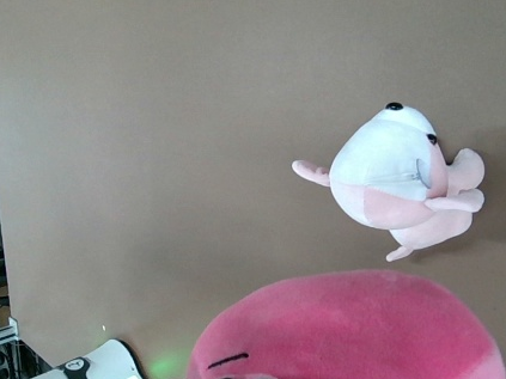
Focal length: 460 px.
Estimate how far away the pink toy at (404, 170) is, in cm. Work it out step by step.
Actual span ≈ 9.7 cm
Edge pixels: (357, 220), (435, 138)
Span in pixels = √((435 − 357)² + (220 − 138)²) = 113 px
Distance = focal length × actual span / span in pixels = 460 × 9.7 / 113 = 39.5 cm
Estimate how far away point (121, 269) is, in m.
1.00
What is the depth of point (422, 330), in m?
0.17
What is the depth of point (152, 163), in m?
0.86
